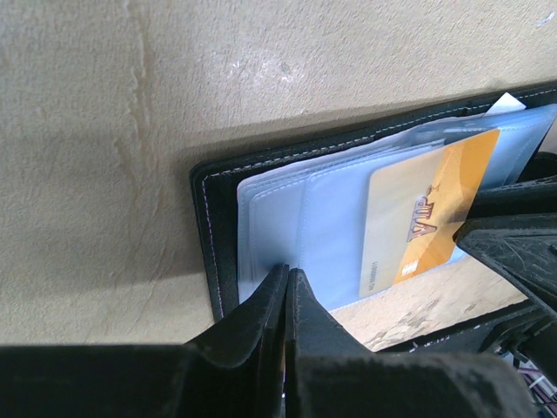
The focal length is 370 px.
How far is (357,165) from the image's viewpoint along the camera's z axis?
119mm

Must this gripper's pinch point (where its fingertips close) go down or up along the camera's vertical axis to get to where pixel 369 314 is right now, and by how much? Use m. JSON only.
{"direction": "down", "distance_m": 0.041}

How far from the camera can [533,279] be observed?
15.1 centimetres

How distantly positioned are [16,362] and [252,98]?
83 millimetres

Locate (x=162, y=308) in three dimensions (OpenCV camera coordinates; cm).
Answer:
(-4.4, 3.8, 14.7)

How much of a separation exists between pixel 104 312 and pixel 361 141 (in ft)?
0.350

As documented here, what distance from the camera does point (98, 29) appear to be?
0.079 m

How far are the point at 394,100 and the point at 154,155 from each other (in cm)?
7.7

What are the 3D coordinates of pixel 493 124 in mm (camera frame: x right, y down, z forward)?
(80, -32, 133)

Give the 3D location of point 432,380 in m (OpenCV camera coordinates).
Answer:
(0.013, 0.014, 0.030)

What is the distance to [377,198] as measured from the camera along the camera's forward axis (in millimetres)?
134

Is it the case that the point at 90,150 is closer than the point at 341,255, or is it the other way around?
the point at 90,150

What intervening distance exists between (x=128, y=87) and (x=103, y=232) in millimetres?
45

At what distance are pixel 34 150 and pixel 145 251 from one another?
0.149ft

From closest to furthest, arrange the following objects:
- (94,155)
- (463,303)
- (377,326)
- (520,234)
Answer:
(94,155) < (520,234) < (377,326) < (463,303)

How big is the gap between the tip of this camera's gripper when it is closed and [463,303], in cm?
21.7

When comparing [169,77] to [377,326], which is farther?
[377,326]

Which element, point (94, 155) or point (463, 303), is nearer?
point (94, 155)

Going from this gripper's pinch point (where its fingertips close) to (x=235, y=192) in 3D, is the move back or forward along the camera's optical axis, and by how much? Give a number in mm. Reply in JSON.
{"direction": "back", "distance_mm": 35}

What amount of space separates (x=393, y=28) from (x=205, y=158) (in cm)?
6.5

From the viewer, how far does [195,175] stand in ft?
0.351

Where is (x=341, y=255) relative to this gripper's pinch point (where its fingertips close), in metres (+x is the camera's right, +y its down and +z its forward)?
(0.022, -0.007, 0.003)

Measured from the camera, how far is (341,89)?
0.110m

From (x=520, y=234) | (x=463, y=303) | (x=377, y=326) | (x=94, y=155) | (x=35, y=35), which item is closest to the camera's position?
(x=35, y=35)

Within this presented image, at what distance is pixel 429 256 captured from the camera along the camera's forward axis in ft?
0.584

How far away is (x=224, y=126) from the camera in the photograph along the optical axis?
104mm

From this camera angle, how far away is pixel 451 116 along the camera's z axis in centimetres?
13.0
